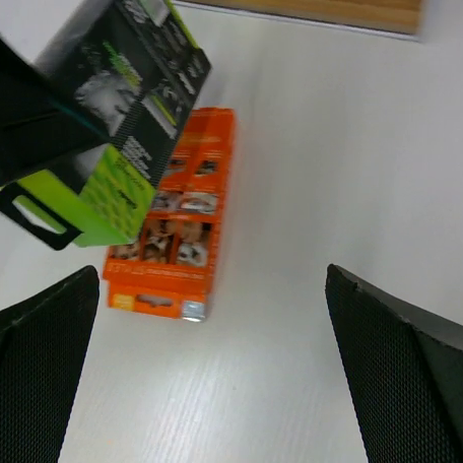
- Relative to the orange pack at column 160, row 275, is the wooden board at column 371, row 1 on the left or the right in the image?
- right
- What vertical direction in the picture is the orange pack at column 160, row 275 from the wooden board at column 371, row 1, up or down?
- down
